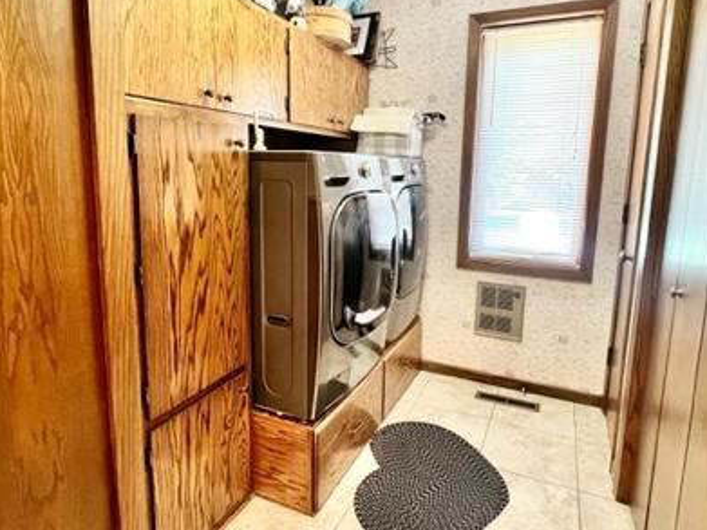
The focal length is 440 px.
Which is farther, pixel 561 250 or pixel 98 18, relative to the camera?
pixel 561 250

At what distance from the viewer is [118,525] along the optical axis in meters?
1.27

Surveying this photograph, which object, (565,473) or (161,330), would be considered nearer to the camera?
(161,330)

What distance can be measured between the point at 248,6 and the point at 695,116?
157 cm

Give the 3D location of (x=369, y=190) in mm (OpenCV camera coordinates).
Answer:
(65, -332, 1884)

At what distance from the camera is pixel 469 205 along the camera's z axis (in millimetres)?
2723

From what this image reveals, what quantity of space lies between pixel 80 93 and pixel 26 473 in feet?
3.01

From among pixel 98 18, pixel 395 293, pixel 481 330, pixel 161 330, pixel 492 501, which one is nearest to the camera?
pixel 98 18

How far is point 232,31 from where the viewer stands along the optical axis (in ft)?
4.97

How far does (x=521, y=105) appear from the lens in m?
2.54

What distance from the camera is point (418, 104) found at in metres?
2.72

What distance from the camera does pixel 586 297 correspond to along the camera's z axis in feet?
8.43

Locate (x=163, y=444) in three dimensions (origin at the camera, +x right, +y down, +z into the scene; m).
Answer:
(-0.61, 0.56, 1.41)

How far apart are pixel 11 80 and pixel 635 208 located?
7.68 feet

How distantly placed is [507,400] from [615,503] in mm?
825

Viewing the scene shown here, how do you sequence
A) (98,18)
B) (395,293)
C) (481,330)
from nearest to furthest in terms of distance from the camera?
(98,18)
(395,293)
(481,330)

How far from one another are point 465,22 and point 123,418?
2619 mm

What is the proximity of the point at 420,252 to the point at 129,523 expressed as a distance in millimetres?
1880

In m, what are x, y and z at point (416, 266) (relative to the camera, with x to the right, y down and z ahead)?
(0.37, 0.00, 2.60)

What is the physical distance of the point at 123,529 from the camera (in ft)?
4.21

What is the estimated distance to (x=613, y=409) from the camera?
228 cm

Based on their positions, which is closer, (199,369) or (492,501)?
(199,369)

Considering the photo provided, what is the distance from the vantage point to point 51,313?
104 centimetres
